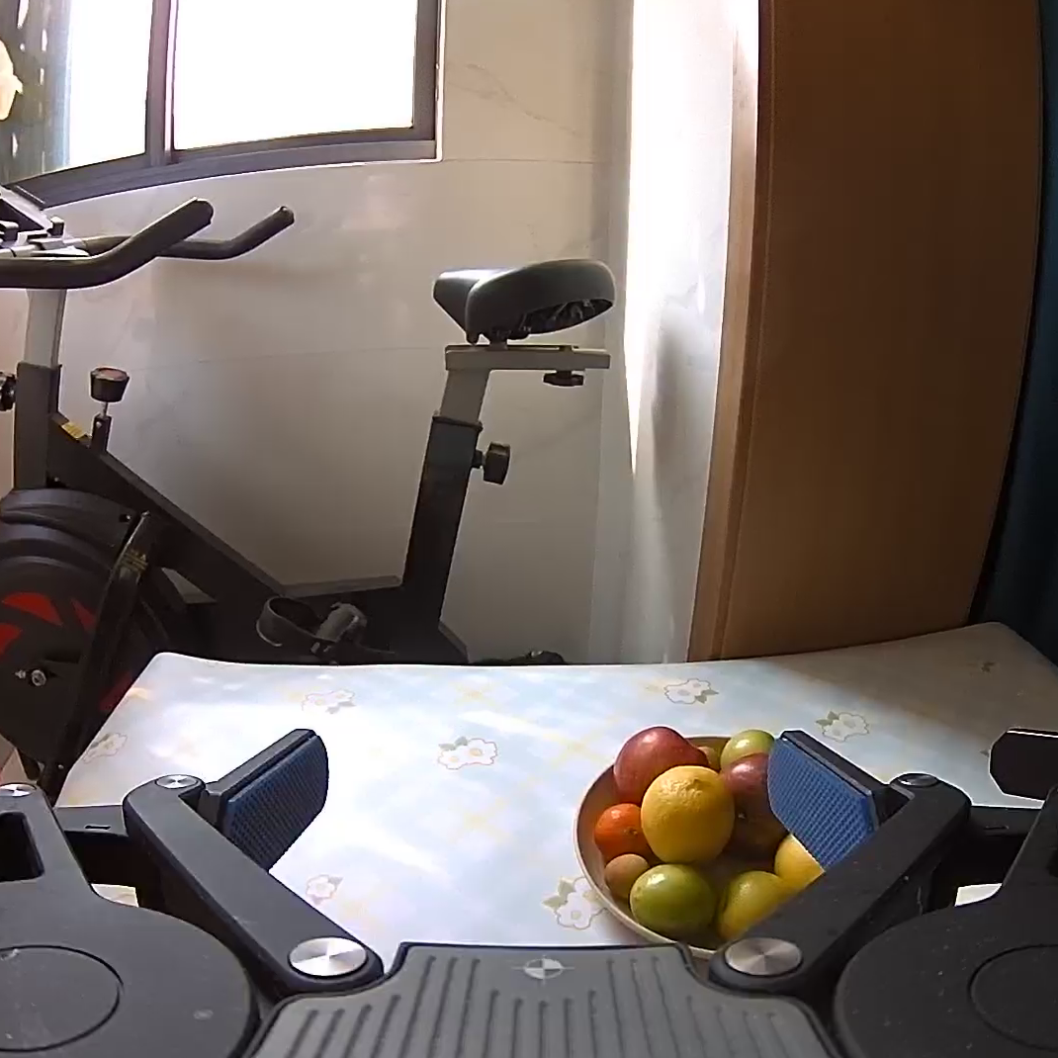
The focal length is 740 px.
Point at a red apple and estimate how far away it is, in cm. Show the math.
Location: (655, 749)
Edges: (615, 781), (688, 740)
Span in pixels = sqrt((688 - 615)**2 + (781 - 740)**2) = 84 px
True span ~ 5.4 cm
Depth = focal length * true span / span in pixels = 740 * 5.4 / 84 = 47.6 cm
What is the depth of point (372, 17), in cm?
98.6
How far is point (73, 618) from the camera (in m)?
0.904
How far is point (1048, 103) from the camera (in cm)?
49.1
